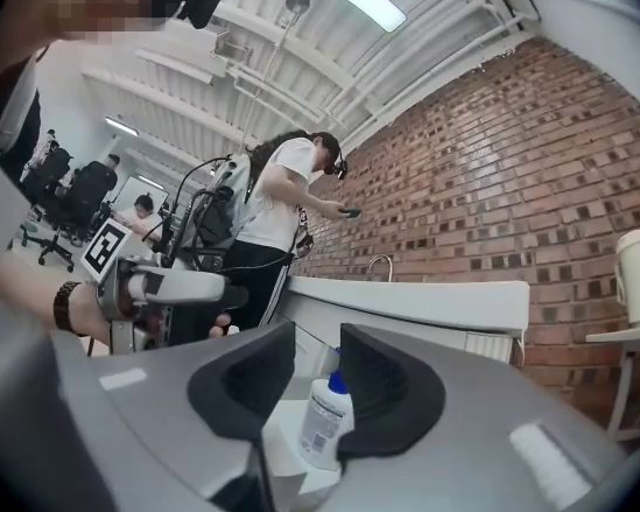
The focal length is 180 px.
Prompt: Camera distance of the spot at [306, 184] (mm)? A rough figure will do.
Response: That's 560 mm.

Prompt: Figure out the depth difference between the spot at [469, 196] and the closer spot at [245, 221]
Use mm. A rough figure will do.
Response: The spot at [469, 196] is farther by 124 mm.

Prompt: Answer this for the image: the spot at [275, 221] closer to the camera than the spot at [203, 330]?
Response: Nope

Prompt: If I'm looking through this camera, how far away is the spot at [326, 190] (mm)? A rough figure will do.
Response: It's about 1934 mm away.

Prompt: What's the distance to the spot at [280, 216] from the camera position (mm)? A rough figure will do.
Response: Depth: 537 mm.

